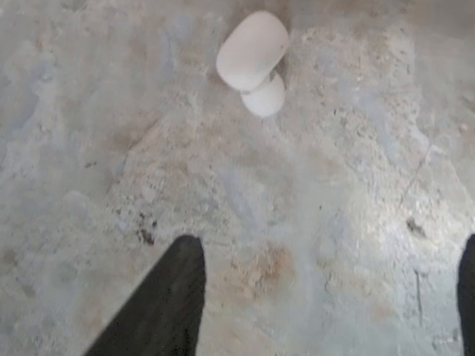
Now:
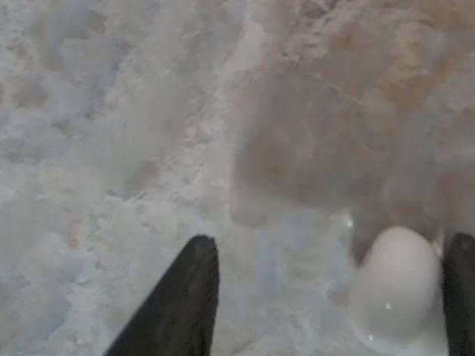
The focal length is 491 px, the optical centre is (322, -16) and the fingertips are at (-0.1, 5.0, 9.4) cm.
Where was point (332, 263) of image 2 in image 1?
[209, 51]
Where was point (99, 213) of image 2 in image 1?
[57, 23]
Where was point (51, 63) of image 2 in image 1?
out of view
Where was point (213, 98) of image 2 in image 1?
out of view
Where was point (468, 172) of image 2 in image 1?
out of view
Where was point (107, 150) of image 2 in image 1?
out of view
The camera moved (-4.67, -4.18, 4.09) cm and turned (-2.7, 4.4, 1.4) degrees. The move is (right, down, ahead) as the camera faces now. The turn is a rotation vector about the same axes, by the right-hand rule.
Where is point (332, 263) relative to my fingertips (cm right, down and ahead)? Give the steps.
Match in image 1: (209, 51)
Lens distortion: small
Without the rotation = (209, 51) rotated by (2.7, -4.4, -1.4) degrees = (171, 32)
Shift in y = 32 − 263 = -231 px
Pixels from centre = 32 − (-16) = 48 px
Depth = (focal length × move down − pixels from centre × move ahead) ÷ shift = (491 × (-4.18) − 48 × 4.09) ÷ (-231) = (-2052.38 − 196.32) ÷ (-231) = -2248.7 ÷ (-231) = 9.7 cm
Right of the camera ≈ 0.2 cm
Down from the camera ≈ 5.1 cm
From the fingertips = (right, down, depth) − fingertips = (0.2, 5.1, 9.7) − (-0.1, 5.0, 9.4) = (0.3, 0.1, 0.3) cm
Would closing now pinch that exact spot? yes
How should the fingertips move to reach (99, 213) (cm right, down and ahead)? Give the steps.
Match in image 1: (57, 23)
Lens distortion: small
Without the rotation = (57, 23) rotated by (2.7, -4.4, -1.4) degrees = (8, 8)
Shift in y = 8 − 213 = -205 px
Pixels from centre = 8 − (-16) = 24 px
Depth = (focal length × move down − pixels from centre × move ahead) ÷ shift = (491 × (-4.18) − 24 × 4.09) ÷ (-205) = (-2052.38 − 98.16) ÷ (-205) = -2150.54 ÷ (-205) = 10.5 cm
Right of the camera ≈ -4.7 cm
Down from the camera ≈ 4.5 cm
From the fingertips = (right, down, depth) − fingertips = (-4.7, 4.5, 10.5) − (-0.1, 5.0, 9.4) = (-4.6, -0.5, 1.1) cm
Would closing now pinch that exact spot? maybe
